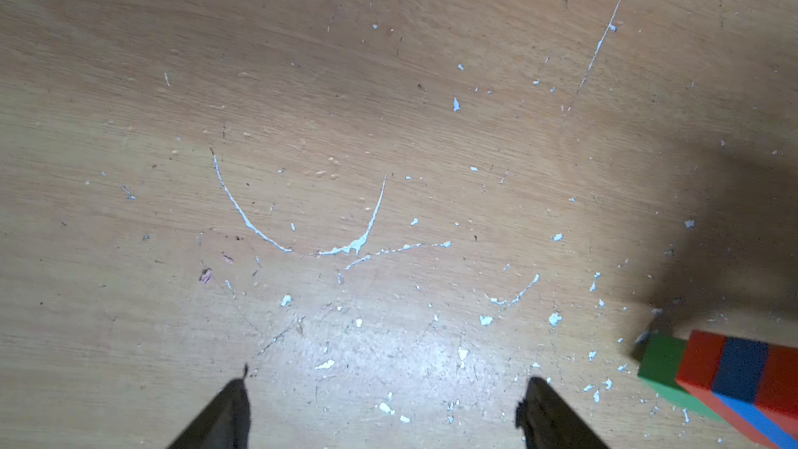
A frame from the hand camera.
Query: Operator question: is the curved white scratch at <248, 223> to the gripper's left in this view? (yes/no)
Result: Yes.
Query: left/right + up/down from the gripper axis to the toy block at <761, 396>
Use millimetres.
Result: The alignment correction needed for the toy block at <761, 396> in the end effector's frame is 199mm to the right and 88mm down.
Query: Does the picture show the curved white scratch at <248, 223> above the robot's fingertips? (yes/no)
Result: Yes.
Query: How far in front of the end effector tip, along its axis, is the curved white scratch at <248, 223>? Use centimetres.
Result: Projected onto the approach axis, the distance from the fingertips to the curved white scratch at <248, 223> comes to 11.7cm.
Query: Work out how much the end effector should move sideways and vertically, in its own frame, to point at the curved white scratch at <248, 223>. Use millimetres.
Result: To center the curved white scratch at <248, 223> on the tool axis, the gripper moves 74mm to the left and 24mm down.
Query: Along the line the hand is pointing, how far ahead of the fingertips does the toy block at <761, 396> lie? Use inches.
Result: Depth-wise, along the approach, the toy block at <761, 396> lies in front of the fingers by 2.4in.
